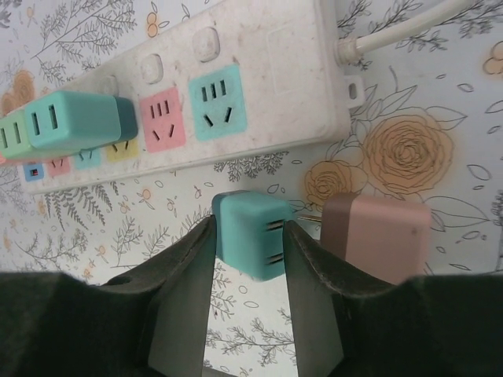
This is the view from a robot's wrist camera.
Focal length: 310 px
**Would moving the gripper 0.082 m in its pointing direction leave it still before the white power strip? (yes/no)**
no

**Which is closest to the gripper fingers — the teal plug seen at (253,235) or the pink plug seen at (377,235)?**
the teal plug

**To get my fingers lined up with the white power strip, which way and how far do I move sideways?**
left by 0.007 m

